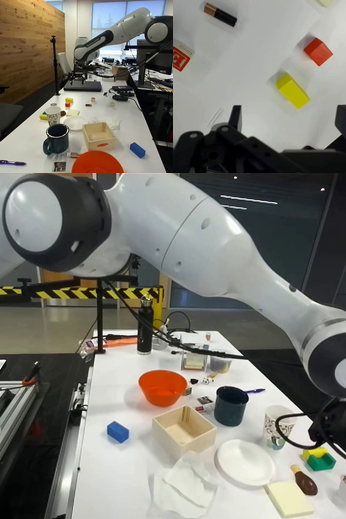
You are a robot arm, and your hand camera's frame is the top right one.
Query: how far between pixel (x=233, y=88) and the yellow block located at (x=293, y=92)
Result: approx. 10.9 cm
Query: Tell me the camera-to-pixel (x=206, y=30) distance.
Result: approx. 26.9 cm
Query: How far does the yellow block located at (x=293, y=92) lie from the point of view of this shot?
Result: approx. 31.3 cm
